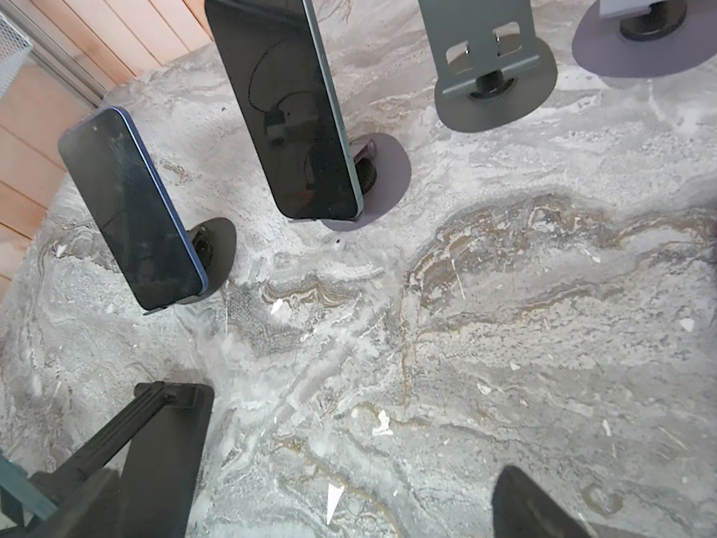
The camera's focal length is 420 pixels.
### In the picture, is the dark grey stand at (496, 69) further left or further right than the blue-edged phone at (102, 150)?
A: right
B: left
A

### With the dark grey stand at (496, 69) as the fixed target, is the blue-edged phone at (102, 150) moved down or up in the image?
A: up
B: down
A

### Is the gripper's fingertip position past the blue-edged phone at (102, 150) after moving 460 mm forward?
A: No
B: Yes
B

